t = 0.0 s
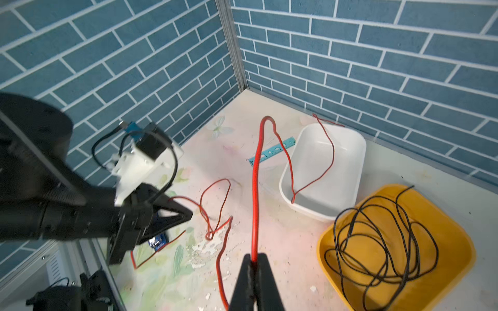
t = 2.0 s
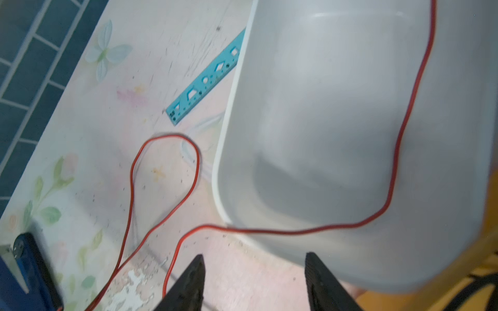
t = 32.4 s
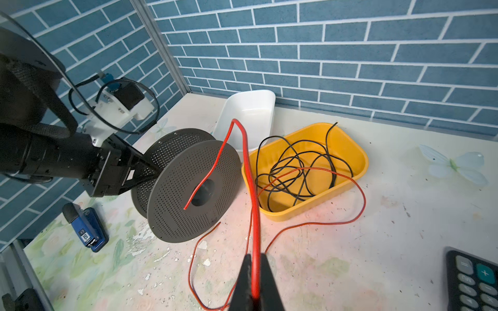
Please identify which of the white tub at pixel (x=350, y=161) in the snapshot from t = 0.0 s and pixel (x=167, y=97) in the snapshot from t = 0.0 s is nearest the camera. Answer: The white tub at pixel (x=350, y=161) in the snapshot from t = 0.0 s
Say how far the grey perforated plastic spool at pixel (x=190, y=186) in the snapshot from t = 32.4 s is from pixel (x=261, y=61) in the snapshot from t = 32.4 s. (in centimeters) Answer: Approximately 44 centimetres
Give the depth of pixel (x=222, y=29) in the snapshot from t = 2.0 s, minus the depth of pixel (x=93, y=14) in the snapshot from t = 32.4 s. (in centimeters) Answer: -29 centimetres
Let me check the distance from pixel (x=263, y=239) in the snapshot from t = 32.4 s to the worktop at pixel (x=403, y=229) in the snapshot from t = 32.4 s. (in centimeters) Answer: Approximately 26 centimetres
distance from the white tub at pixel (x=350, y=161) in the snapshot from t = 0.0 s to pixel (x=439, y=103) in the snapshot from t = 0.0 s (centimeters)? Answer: Approximately 21 centimetres
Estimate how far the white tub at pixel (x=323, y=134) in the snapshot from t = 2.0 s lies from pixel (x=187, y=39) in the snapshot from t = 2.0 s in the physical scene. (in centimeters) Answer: Approximately 24 centimetres
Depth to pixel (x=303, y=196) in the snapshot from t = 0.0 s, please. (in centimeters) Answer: Approximately 46 centimetres
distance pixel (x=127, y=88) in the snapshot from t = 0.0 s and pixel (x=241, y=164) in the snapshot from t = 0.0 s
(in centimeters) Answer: Approximately 38 centimetres
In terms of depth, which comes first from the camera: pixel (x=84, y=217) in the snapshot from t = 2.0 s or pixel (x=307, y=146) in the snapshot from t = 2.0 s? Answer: Pixel (x=307, y=146) in the snapshot from t = 2.0 s
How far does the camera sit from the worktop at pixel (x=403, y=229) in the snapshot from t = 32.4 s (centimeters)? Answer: Approximately 32 centimetres
